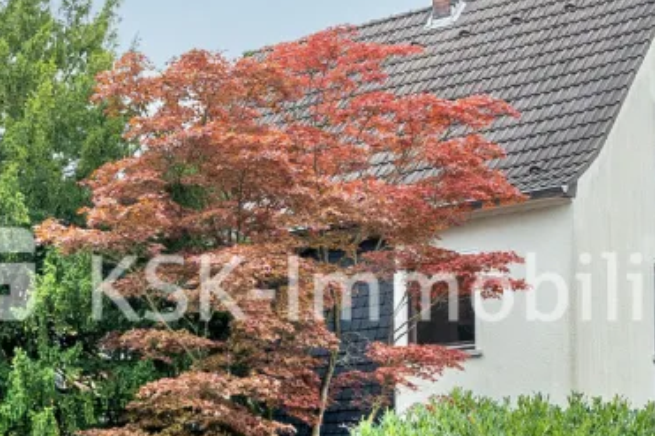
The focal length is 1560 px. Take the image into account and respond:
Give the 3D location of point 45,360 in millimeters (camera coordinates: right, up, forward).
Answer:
(-3423, -1734, 18911)

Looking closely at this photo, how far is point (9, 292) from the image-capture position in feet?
63.0

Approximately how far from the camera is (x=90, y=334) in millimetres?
19810

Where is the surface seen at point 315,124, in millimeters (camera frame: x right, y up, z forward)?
(-146, 1112, 18699)

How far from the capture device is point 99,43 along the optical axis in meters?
22.9

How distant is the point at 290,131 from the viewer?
17993mm

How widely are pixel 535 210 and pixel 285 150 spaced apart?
437cm

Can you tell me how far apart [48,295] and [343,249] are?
3.60 meters

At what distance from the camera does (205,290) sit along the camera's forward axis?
18.2 m

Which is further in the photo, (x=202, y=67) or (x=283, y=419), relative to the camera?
(x=283, y=419)

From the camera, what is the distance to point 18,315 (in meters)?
19.1

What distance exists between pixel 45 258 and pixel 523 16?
937 cm

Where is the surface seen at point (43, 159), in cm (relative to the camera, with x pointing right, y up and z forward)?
(-365, 74, 2019)

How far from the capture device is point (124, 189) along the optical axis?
61.1 feet

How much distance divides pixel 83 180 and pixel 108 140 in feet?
3.58

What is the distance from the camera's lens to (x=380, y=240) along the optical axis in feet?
62.9

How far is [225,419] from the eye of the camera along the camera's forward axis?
1805cm

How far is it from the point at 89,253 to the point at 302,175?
3044 millimetres

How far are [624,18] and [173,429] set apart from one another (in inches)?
377
